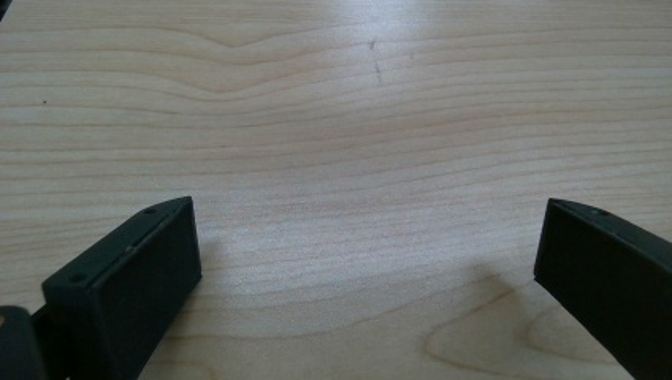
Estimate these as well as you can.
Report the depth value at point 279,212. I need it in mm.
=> 109 mm or so.
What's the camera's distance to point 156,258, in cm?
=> Approximately 6.7 cm.
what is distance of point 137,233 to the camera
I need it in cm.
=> Depth: 6.6 cm.
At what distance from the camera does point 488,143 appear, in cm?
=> The depth is 12.7 cm.
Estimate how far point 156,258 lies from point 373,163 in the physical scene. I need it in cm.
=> ~7.4 cm
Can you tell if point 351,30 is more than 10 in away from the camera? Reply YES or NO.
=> NO
